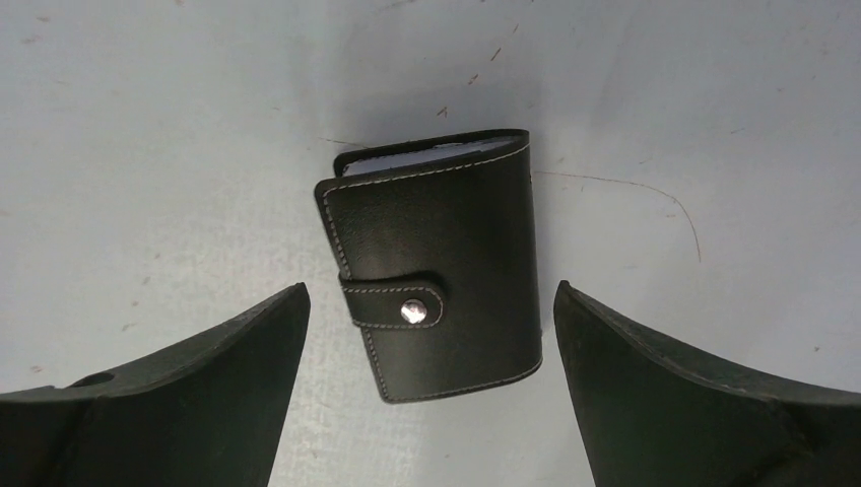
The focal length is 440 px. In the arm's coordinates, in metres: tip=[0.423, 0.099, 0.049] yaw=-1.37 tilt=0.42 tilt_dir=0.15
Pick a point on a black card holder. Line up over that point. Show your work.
Black card holder: at (425, 200)
Going straight down, the gripper lands at: (429, 278)
Offset right in the picture ≈ -0.001 m
Offset up in the picture ≈ 0.030 m
Picture right, in the arm's axes = (cos(yaw), sin(yaw)) = (cos(-1.37), sin(-1.37)) = (0.199, -0.980)
Picture up, in the arm's axes = (-sin(yaw), cos(yaw)) = (0.980, 0.199)
Move = offset right * picture right + offset up * picture up = -0.001 * (0.199, -0.980) + 0.030 * (0.980, 0.199) = (0.029, 0.007) m
Goal = tip + move = (0.423, 0.099) + (0.029, 0.007) = (0.452, 0.106) m
Length of the move = sqrt(0.029^2 + 0.007^2) = 0.030 m
Lined up before the move (within 0.02 m)? 0.030 >= 0.02, so no
